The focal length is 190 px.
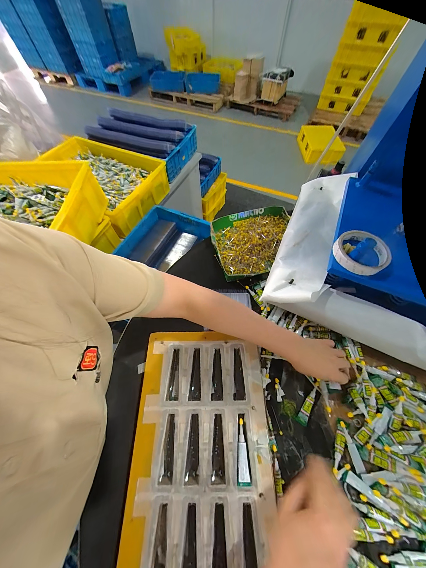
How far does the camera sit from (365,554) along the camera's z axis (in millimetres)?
283

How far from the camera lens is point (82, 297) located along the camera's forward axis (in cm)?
19.3

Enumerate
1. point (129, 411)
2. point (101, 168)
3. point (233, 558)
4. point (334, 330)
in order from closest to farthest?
point (233, 558)
point (129, 411)
point (334, 330)
point (101, 168)

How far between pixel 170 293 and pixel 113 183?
0.817m

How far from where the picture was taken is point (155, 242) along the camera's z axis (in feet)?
2.697

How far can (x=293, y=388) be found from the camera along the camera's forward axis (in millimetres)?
387

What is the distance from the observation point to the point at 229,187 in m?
1.990

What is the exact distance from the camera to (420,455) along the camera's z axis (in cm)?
32.3

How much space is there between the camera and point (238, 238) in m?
0.548

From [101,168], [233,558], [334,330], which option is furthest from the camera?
[101,168]

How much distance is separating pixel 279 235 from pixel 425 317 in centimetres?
34.9

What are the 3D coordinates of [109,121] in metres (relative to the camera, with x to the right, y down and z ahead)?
(-0.578, -0.911, 1.049)

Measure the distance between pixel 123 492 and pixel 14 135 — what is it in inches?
102.68

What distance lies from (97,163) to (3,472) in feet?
3.785

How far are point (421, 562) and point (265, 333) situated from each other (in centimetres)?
39.5

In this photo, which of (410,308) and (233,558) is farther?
(410,308)

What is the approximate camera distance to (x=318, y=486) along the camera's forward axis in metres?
0.251

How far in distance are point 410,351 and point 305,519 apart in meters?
0.335

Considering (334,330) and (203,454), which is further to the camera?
(334,330)

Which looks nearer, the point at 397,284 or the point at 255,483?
the point at 255,483

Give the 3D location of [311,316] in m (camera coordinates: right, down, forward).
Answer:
(0.219, 0.073, 0.418)

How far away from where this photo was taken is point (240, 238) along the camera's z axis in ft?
1.789

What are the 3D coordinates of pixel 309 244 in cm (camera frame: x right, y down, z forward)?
(23.1, -9.4, 44.9)
